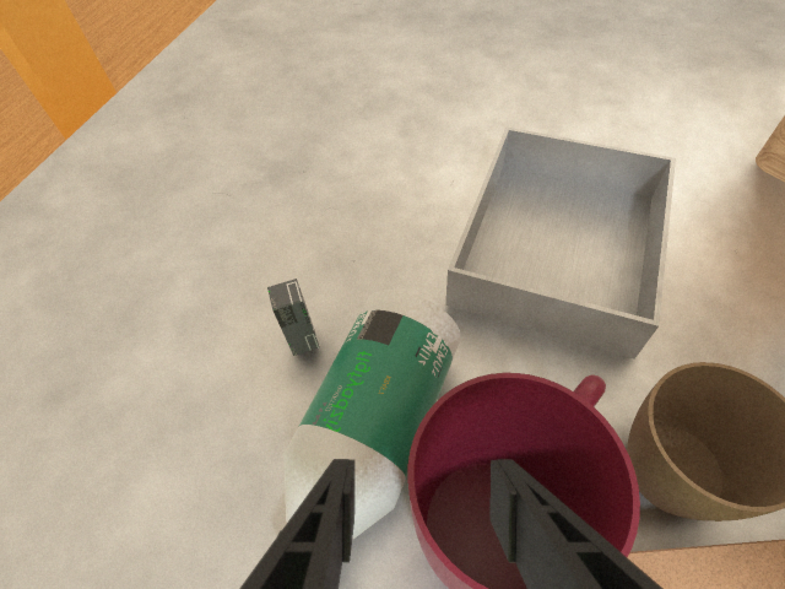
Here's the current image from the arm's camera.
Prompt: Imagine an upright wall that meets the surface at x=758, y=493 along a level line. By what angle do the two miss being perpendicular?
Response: 81°

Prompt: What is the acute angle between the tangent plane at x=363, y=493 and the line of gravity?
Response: 40°

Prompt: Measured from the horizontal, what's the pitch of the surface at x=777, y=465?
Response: 84°

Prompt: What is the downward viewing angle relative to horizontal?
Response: 55°

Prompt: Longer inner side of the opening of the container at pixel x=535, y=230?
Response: 14.4 cm

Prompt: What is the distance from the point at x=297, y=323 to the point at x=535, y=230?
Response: 19.3 cm

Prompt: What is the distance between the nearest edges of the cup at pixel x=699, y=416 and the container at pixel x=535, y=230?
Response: 3.5 cm

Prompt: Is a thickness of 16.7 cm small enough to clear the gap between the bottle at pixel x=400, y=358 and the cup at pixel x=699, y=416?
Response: no

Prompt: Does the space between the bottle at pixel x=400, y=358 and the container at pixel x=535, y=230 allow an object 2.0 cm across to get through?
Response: yes

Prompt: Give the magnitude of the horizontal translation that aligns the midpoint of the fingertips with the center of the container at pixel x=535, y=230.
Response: 23.3 cm

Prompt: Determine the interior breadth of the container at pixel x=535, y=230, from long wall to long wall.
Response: 11.8 cm

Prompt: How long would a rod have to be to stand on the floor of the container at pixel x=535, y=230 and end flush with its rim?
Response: 3.6 cm

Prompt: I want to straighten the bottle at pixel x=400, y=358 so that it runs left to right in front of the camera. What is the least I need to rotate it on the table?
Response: 67°

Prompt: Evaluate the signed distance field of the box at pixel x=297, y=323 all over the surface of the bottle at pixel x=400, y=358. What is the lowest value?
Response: 2.7 cm

